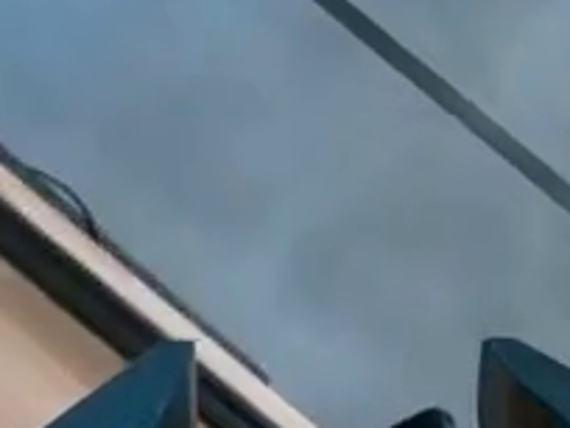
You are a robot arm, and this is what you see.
Please tell me the depth of the point at (x=261, y=180) as seen from the camera. Use metres.
=> 1.68
Is it the point at (x=568, y=141) or the point at (x=166, y=404) that's farther from the camera?
=> point at (x=568, y=141)
Camera distance of the point at (x=308, y=300) (metres)?
=> 1.60
